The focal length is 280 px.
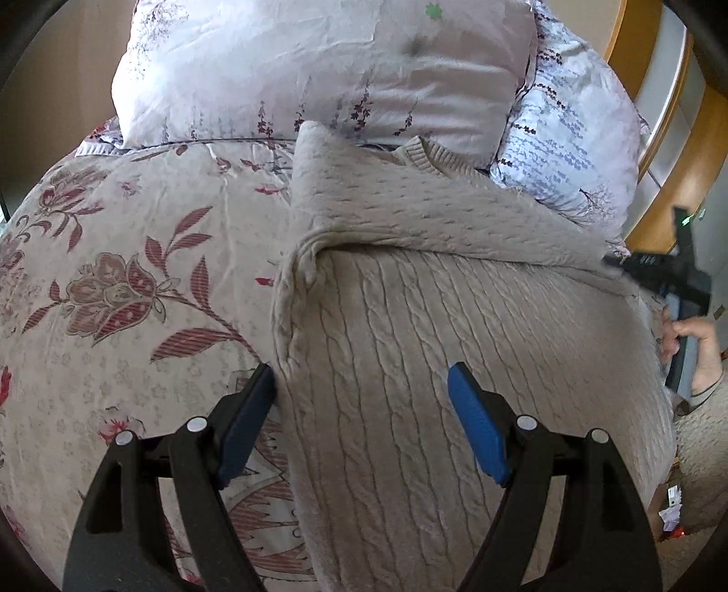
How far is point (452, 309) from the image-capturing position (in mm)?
166

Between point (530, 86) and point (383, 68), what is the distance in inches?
10.39

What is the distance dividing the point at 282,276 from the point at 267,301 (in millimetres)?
19

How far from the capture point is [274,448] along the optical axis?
10.2cm

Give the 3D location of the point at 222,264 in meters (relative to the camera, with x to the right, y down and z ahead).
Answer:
(-0.085, -0.020, 0.155)

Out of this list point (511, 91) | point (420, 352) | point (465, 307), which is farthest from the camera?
point (511, 91)

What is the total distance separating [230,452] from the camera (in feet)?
0.211

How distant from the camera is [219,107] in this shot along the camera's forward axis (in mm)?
206

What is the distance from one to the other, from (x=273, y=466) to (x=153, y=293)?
11.6 cm

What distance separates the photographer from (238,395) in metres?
0.085

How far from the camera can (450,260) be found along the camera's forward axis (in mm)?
198

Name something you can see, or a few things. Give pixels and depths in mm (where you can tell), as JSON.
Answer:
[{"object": "flowered bedspread", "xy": [137, 273], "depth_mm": 133}, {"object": "beige cable-knit sweater", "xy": [432, 328]}, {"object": "wooden headboard", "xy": [660, 160]}]

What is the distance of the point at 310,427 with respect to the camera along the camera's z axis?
102 millimetres

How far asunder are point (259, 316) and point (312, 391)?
0.174 feet

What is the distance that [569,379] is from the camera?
0.152 m

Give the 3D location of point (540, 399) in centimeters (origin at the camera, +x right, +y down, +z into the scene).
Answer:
(10.8, 6.2, 13.7)

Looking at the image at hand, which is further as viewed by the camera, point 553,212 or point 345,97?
point 553,212

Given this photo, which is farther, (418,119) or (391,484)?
(418,119)
